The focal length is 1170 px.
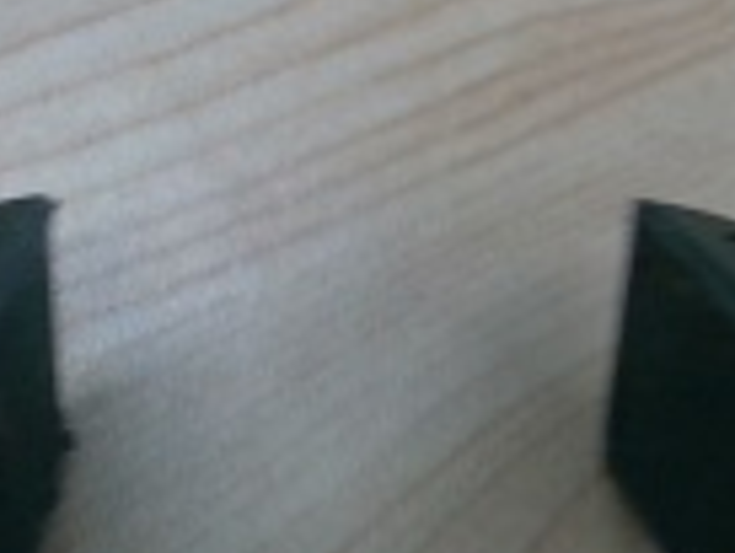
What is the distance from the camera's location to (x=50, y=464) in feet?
0.332

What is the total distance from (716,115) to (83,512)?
7.9cm

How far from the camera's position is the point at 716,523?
86mm

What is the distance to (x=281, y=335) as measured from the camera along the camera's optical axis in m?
0.114

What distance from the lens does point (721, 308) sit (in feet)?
0.277

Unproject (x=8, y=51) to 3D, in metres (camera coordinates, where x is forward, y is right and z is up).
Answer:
(0.127, -0.040, 0.025)

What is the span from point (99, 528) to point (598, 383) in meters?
0.049

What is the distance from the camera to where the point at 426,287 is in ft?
0.387

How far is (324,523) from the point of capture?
0.106m

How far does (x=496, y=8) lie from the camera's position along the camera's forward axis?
135mm

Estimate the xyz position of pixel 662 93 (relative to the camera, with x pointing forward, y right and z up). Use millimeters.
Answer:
(131, 32, 20)

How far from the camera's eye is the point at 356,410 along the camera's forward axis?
111 millimetres

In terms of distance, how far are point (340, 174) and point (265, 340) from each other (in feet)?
0.068

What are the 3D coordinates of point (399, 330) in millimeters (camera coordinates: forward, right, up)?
(115, 3, -5)

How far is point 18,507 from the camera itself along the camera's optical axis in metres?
0.083

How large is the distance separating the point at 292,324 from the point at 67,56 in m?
0.041

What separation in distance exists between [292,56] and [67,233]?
0.032 metres
